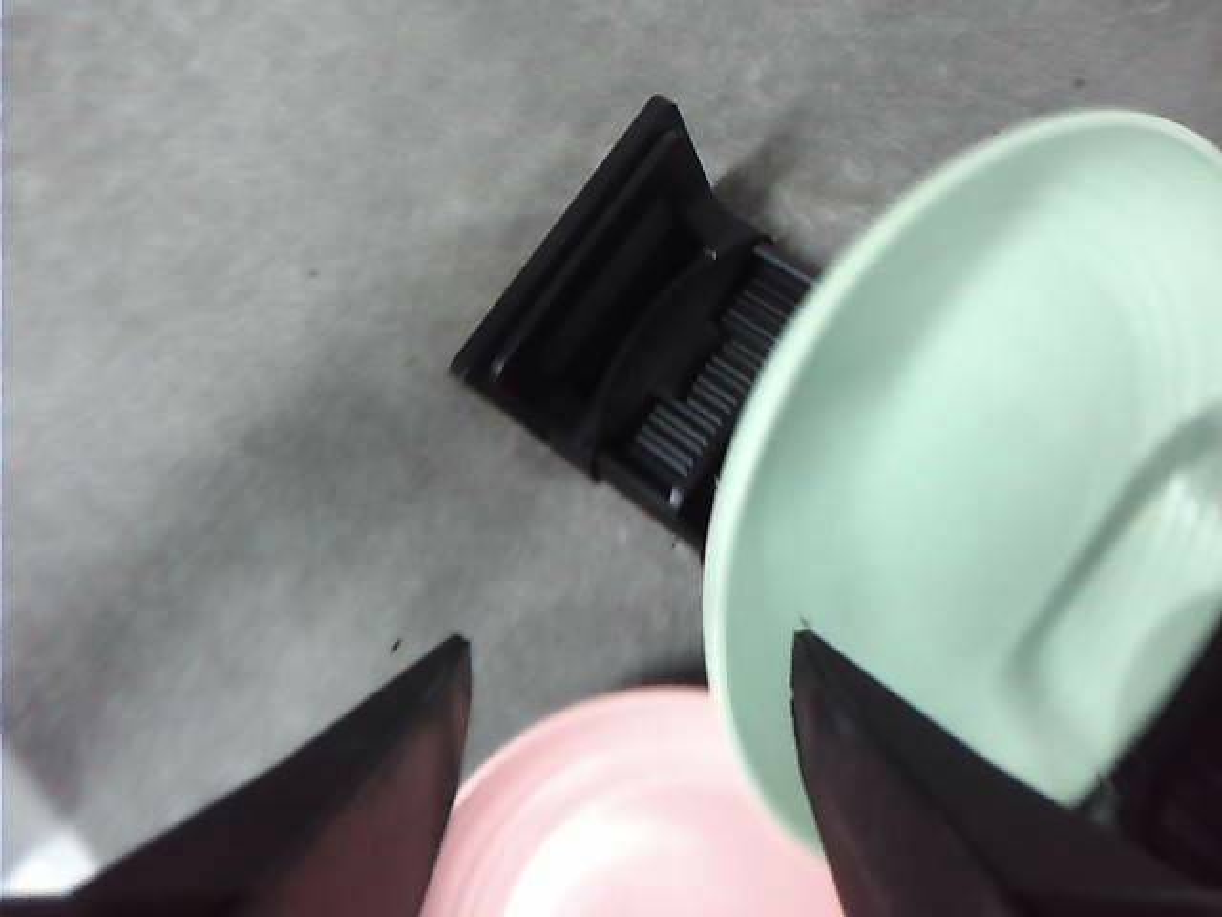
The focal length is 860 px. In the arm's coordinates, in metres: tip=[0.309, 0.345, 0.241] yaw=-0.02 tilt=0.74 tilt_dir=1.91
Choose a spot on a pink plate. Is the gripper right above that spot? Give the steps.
Pink plate: pixel (617, 810)
Going straight down, the gripper lands at: (726, 688)
Error right in the picture: about -0.066 m
Error up in the picture: about -0.035 m
Picture right, in the arm's axes = (cos(yaw), sin(yaw)) = (cos(-0.02), sin(-0.02)) = (1.000, -0.020)
Picture up, in the arm's axes = (-sin(yaw), cos(yaw)) = (0.020, 1.000)
Move = error right * picture right + error up * picture up = -0.066 * (1.000, -0.020) + (-0.035) * (0.020, 1.000) = (-0.067, -0.034) m
Goal = tip + move = (0.309, 0.345) + (-0.067, -0.034) = (0.242, 0.311) m
Length of the move = sqrt((-0.067)^2 + (-0.034)^2) = 0.075 m
Lined up (within 0.02 m)? 0.075 >= 0.02, so no
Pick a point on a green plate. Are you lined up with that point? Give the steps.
Green plate: pixel (969, 488)
Going straight down, the gripper lands at: (726, 688)
Error right in the picture: about 0.059 m
Error up in the picture: about 0.058 m
Picture right, in the arm's axes = (cos(yaw), sin(yaw)) = (cos(-0.02), sin(-0.02)) = (1.000, -0.020)
Picture up, in the arm's axes = (-sin(yaw), cos(yaw)) = (0.020, 1.000)
Move = error right * picture right + error up * picture up = 0.059 * (1.000, -0.020) + 0.058 * (0.020, 1.000) = (0.060, 0.057) m
Goal = tip + move = (0.309, 0.345) + (0.060, 0.057) = (0.369, 0.402) m
Length of the move = sqrt(0.060^2 + 0.057^2) = 0.083 m
Lined up (within 0.02 m)? 0.083 >= 0.02, so no
